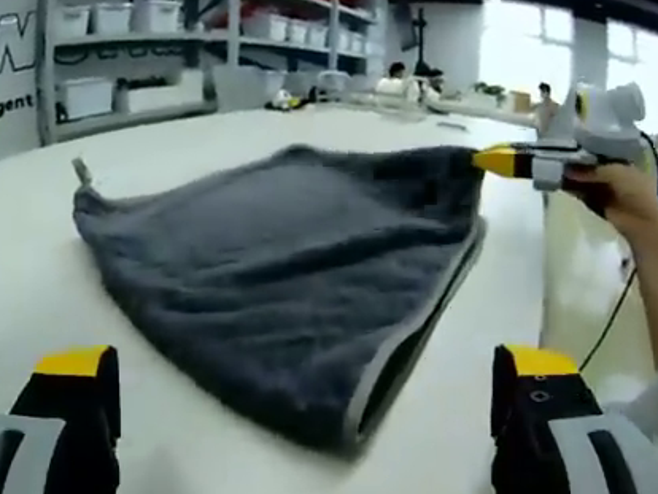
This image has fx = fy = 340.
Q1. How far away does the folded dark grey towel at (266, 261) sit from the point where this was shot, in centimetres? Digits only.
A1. 25.1

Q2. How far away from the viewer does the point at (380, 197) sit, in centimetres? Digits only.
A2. 39.3

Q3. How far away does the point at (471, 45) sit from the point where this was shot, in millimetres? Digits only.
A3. 4881

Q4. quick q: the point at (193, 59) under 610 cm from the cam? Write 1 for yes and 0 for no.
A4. 1

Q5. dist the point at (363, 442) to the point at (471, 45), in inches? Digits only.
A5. 256.0

